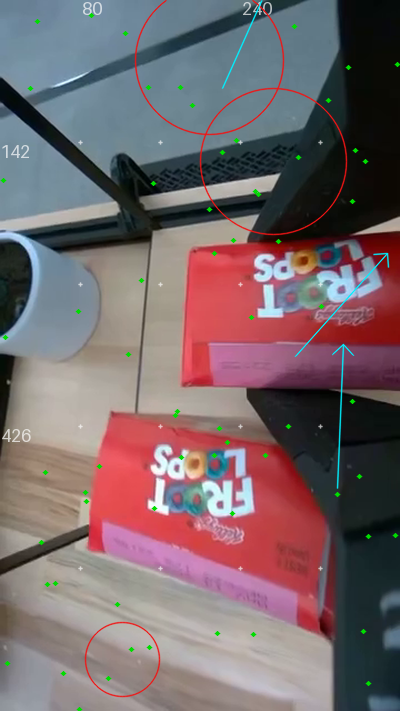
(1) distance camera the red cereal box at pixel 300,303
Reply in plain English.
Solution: Estimated at 88 mm.
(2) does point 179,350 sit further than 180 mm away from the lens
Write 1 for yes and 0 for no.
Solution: 1
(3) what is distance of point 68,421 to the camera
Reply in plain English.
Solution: Maybe 325 mm.
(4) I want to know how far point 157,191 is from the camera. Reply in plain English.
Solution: Close to 347 mm.
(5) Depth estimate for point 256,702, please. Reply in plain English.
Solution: Depth: 230 mm.
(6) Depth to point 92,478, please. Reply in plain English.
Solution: 306 mm from the camera.
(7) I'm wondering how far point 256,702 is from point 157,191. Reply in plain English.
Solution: ~405 mm
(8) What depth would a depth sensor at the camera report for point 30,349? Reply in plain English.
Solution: That's 304 mm.
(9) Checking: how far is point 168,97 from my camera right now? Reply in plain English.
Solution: Depth: 1538 mm.
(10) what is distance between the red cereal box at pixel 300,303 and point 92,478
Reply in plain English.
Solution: Approximately 274 mm.
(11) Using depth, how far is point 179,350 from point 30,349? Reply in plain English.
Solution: I'd say 147 mm.
